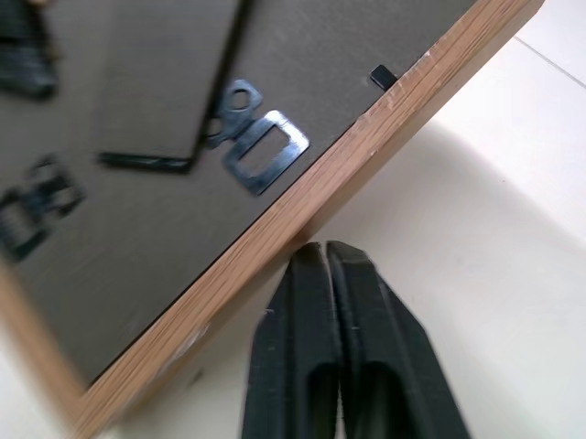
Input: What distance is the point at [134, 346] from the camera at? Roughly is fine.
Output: Its depth is about 9 cm.
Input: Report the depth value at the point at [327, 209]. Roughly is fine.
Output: Maybe 9 cm.
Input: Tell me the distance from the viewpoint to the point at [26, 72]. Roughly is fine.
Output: About 11 cm.
